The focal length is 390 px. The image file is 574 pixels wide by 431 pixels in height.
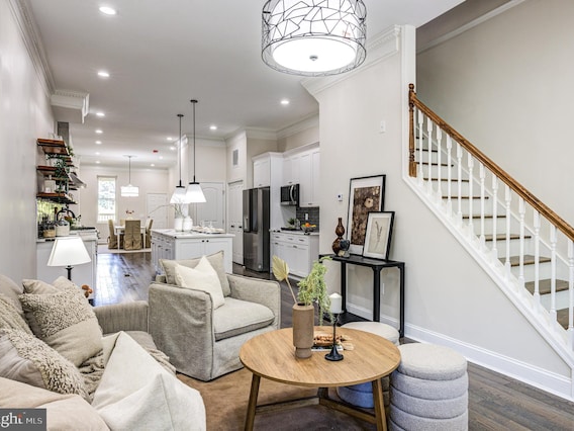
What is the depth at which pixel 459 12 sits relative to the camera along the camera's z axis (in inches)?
169

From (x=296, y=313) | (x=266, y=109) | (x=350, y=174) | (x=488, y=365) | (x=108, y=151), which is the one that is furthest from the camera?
(x=108, y=151)

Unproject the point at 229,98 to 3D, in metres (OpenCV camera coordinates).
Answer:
(-0.92, -1.89, 6.33)

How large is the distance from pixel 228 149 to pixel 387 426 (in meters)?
8.15

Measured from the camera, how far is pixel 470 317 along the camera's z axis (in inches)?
127

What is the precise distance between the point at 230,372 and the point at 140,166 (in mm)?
13481

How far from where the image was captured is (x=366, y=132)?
4.46 m

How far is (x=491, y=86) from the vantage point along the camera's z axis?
13.8ft

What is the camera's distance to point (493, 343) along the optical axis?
3.03 metres

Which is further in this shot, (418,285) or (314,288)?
(418,285)

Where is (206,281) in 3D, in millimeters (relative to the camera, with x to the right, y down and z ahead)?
(-666, 551, 3259)

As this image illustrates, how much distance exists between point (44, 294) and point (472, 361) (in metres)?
3.10

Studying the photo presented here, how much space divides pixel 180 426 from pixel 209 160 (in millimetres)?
8780

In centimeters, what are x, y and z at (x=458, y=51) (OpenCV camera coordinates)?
(205, -196, 458)

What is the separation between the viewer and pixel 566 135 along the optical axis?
3.48m

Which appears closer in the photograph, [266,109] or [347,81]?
[347,81]

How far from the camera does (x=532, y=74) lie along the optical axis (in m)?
3.79

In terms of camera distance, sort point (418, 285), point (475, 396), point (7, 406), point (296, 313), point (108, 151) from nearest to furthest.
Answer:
point (7, 406), point (296, 313), point (475, 396), point (418, 285), point (108, 151)

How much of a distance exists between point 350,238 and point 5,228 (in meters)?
3.35

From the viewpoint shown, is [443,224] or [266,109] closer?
[443,224]

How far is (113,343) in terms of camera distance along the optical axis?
6.17 feet

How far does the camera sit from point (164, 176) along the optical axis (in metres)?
15.9

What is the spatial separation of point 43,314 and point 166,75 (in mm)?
4166
